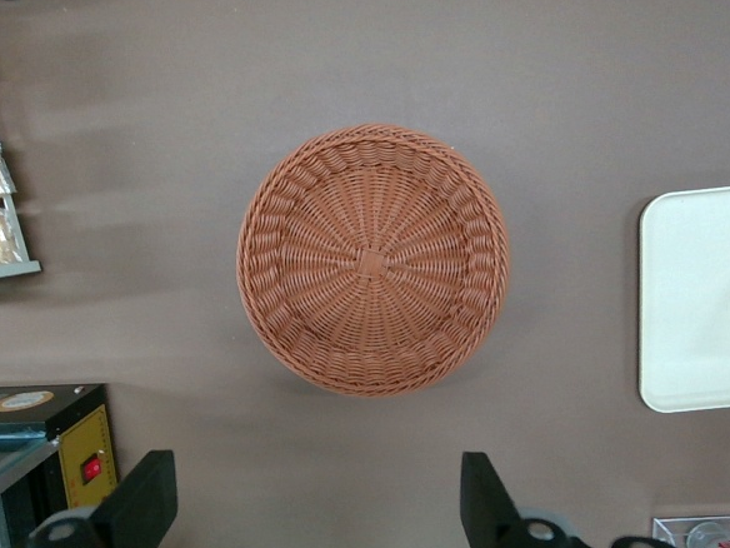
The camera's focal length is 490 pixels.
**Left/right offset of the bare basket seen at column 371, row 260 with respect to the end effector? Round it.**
3 centimeters to the right.

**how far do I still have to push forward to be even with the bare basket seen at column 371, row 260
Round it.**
41 centimeters.

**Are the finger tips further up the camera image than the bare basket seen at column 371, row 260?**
No.

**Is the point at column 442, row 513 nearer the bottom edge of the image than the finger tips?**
Yes.

